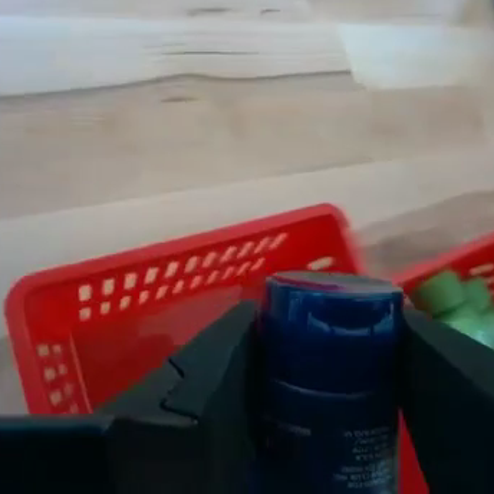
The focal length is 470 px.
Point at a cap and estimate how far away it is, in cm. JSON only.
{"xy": [331, 310], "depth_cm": 8.4}
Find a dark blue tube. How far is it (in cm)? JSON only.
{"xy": [329, 353], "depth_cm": 8.4}
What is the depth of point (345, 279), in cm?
10.2
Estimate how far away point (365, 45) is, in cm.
28.9
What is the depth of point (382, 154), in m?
0.272
